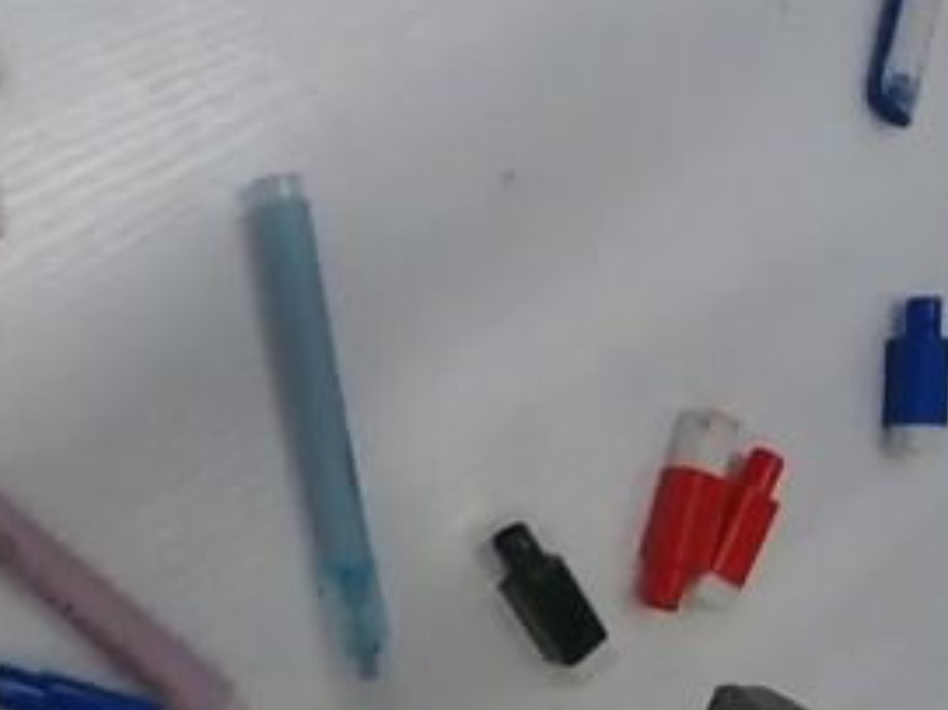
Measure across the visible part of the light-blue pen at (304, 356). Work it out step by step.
Real span ≈ 10.7 cm
Edges: (270, 176), (366, 678)
Apparent span = √((366 − 270)² + (678 − 176)²) = 511 px
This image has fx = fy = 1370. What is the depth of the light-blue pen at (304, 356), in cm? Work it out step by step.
Depth = focal length × real span ÷ apparent span = 1370 × 10.7 ÷ 511 = 28.7 cm
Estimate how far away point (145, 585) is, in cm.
27.7
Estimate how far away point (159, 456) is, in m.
0.276
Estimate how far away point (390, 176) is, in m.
0.292
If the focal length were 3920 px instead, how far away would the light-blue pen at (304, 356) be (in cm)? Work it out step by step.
Depth = focal length × real span ÷ apparent span = 3920 × 10.7 ÷ 511 = 82.1 cm
